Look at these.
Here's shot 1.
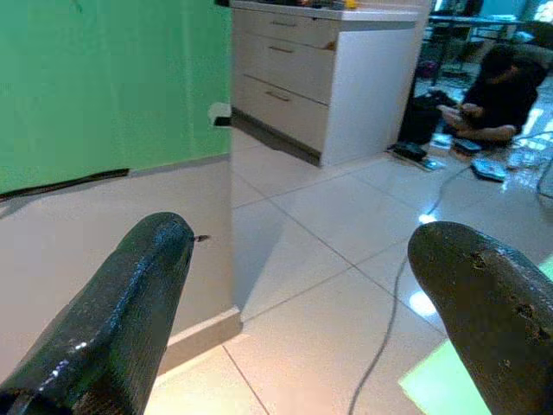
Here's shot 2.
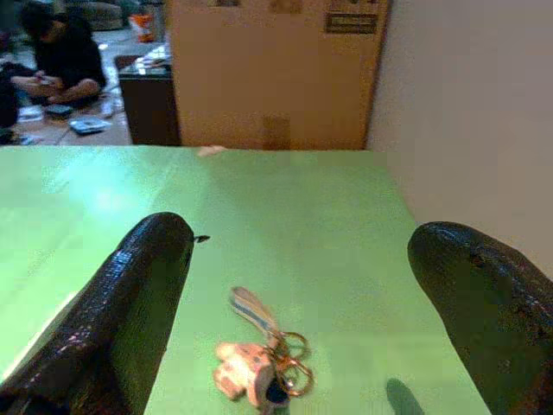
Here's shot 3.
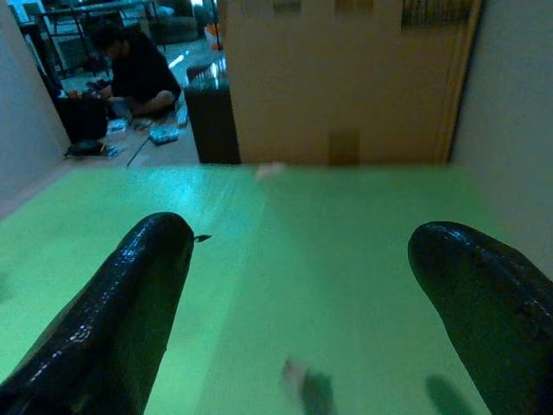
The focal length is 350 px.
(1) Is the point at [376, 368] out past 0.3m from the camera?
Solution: nope
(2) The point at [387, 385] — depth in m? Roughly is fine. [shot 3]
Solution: 0.22
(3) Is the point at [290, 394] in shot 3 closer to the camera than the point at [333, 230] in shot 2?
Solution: yep
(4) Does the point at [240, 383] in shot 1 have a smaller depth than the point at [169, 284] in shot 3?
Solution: nope
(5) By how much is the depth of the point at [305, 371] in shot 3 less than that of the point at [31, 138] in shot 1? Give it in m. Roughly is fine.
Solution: 0.27
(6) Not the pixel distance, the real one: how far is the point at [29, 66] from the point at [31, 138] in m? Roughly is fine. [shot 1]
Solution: 0.10
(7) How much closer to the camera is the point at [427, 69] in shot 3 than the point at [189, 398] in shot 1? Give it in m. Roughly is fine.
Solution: 0.38
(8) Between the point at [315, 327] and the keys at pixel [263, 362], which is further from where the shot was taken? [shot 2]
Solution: point at [315, 327]
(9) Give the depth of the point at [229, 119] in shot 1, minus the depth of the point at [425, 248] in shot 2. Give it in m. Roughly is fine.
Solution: 0.57
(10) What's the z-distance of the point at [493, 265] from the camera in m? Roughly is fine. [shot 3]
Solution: 0.07
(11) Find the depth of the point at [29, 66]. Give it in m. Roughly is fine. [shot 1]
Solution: 0.46
